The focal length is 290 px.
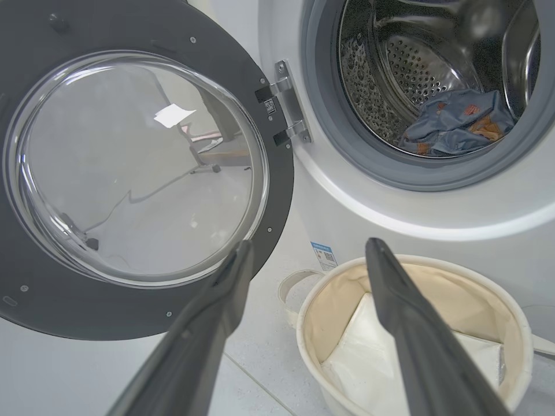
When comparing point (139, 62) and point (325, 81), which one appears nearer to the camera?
point (139, 62)

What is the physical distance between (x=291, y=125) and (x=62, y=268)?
1.285 feet

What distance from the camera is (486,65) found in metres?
0.552

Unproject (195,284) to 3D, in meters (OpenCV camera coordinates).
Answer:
(-0.127, 0.121, 0.461)

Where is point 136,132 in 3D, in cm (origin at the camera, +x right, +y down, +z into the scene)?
(-17.2, -9.3, 36.7)

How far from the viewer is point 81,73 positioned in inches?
12.85

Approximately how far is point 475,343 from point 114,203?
552mm

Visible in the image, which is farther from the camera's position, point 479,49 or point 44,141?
point 479,49

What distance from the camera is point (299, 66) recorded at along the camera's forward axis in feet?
1.464

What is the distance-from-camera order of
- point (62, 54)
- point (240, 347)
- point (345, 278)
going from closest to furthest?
1. point (62, 54)
2. point (345, 278)
3. point (240, 347)

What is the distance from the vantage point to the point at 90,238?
369 millimetres

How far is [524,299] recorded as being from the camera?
14.81 inches

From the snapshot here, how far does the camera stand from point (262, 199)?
49.0 cm

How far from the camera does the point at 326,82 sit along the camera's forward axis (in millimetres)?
458

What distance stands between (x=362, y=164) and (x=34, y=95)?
43.1 cm

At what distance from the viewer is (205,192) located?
436mm

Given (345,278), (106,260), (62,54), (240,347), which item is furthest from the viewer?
(240,347)

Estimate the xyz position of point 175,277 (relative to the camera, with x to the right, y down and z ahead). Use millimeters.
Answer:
(-152, 106, 447)

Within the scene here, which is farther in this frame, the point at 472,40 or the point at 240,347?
the point at 240,347

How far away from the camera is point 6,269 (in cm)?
32.9

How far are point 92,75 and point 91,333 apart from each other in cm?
32.2

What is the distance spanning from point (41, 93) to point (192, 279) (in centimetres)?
29.8

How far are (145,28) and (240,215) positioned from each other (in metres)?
0.280
